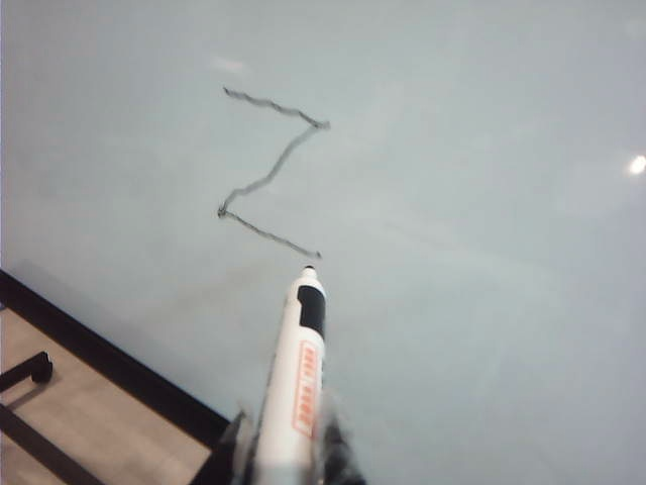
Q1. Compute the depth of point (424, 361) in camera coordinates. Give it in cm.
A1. About 34.3 centimetres

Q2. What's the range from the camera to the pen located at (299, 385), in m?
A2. About 0.105 metres

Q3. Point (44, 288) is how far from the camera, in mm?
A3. About 589 millimetres

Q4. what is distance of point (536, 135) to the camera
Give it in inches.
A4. About 11.2 inches

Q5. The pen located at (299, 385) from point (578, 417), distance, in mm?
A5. About 270 millimetres

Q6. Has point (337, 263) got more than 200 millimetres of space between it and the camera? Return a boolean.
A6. True

